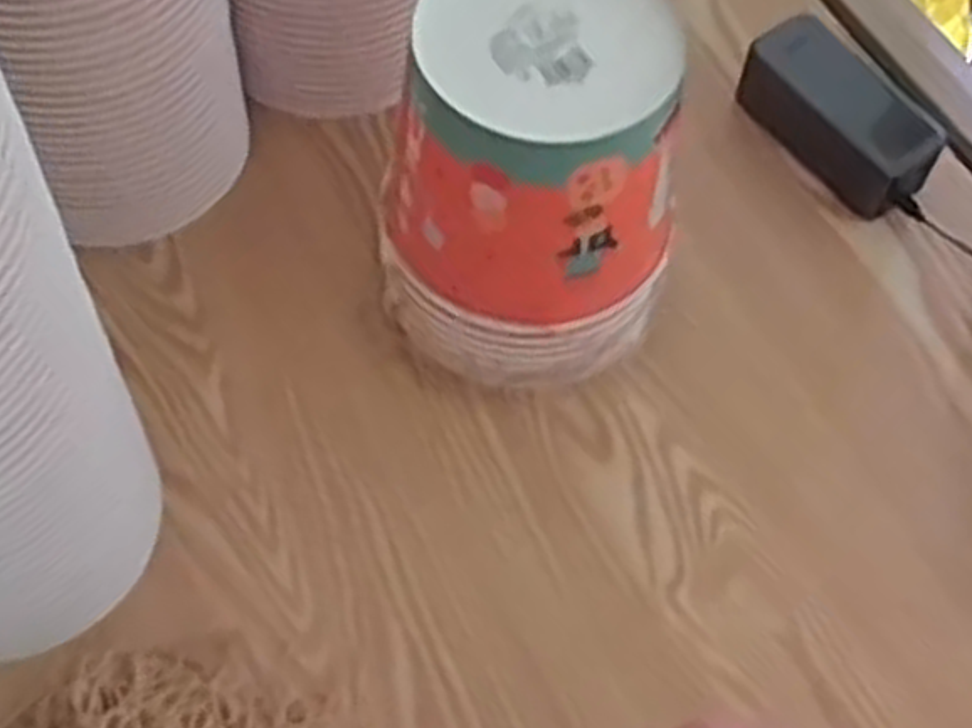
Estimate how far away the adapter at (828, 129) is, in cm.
79.7
